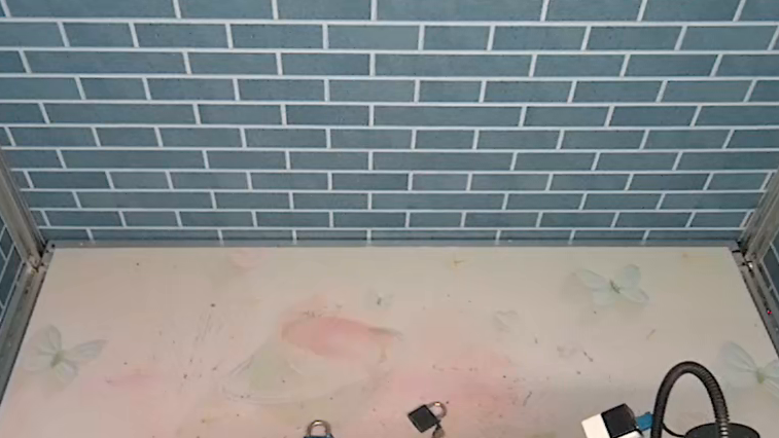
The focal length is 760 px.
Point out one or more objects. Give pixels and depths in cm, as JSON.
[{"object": "black padlock", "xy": [424, 417], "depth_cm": 101.9}]
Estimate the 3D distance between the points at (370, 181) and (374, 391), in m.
0.33
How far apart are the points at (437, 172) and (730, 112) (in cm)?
42.5
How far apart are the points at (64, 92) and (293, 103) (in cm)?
31.7
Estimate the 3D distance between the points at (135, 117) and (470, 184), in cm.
51.0
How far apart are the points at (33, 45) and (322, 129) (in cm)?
39.9
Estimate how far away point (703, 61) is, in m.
1.02
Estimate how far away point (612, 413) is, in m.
0.72
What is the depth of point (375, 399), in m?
1.05
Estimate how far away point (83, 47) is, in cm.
100.2
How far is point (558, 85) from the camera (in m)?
1.04
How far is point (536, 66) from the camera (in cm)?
102.2
